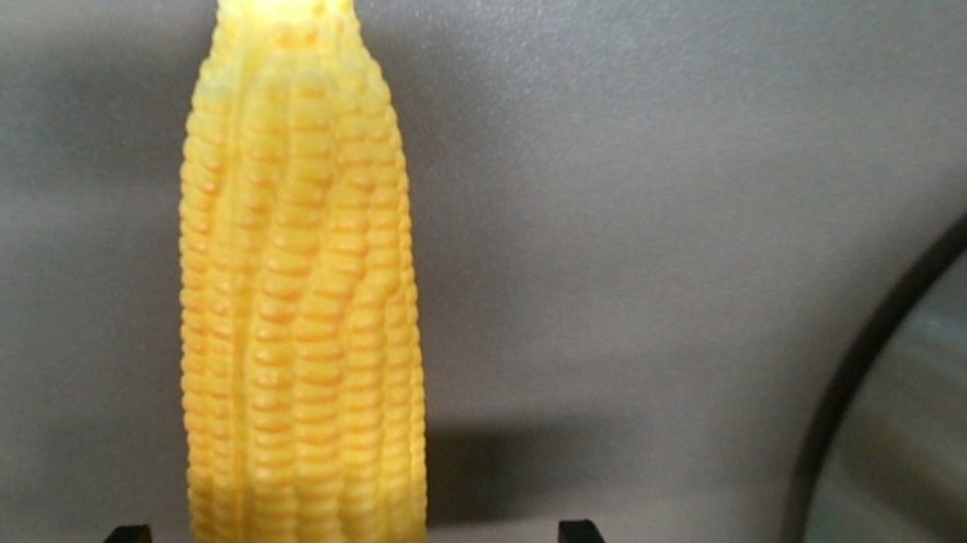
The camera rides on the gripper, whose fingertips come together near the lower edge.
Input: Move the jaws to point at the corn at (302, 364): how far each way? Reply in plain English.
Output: Move the gripper 0.3 inches left and 2.0 inches up.
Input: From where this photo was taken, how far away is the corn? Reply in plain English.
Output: 4.8 inches from the camera.
